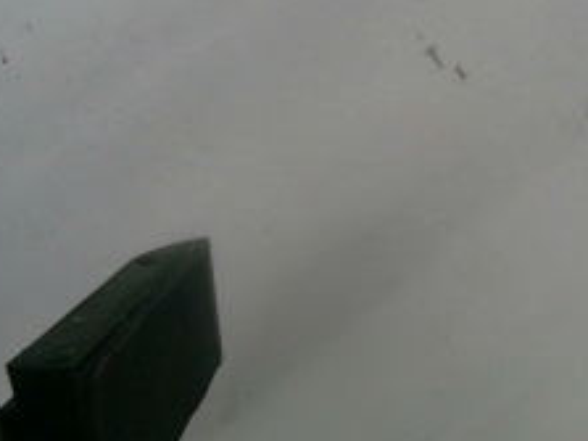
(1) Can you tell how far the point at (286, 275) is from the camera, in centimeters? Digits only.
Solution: 17.7
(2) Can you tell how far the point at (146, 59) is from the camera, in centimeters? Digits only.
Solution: 17.6
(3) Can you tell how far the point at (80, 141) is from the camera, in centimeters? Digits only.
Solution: 17.7
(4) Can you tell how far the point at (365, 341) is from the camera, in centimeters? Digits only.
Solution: 17.8
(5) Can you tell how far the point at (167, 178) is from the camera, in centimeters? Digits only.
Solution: 17.7
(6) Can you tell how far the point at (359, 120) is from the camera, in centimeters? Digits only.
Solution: 17.7
